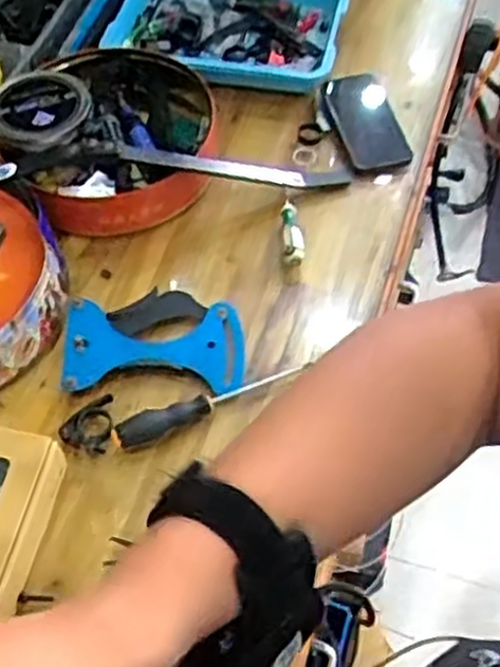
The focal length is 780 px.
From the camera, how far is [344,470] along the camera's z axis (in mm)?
311

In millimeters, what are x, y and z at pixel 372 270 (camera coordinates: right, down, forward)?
(150, -77, 990)

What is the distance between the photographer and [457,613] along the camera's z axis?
1509 millimetres

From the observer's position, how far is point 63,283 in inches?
35.39

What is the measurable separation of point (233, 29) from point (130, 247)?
1.396 feet

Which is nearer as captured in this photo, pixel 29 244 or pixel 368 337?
pixel 368 337

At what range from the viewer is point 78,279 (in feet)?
3.166

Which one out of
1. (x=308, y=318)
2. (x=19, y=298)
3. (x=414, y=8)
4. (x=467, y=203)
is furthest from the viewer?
(x=467, y=203)

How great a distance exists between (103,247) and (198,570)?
73.8cm

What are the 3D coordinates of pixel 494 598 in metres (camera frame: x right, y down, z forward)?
(0.465, 0.509, 1.509)

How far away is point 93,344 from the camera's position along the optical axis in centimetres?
84.5

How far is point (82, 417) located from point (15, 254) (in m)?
0.203

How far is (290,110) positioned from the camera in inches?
44.46

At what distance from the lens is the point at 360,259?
988 mm

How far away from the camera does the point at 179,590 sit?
0.260m

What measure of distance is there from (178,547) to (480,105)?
92.12 inches

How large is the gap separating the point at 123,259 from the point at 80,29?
0.394m

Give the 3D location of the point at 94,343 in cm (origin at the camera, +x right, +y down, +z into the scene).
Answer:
(-17.0, 1.1, 84.6)

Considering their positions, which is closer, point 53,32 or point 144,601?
point 144,601

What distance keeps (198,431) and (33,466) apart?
0.173 m

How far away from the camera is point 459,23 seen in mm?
1452

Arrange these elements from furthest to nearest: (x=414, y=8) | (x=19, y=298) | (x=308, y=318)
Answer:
(x=414, y=8)
(x=308, y=318)
(x=19, y=298)

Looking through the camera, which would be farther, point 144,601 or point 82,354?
point 82,354
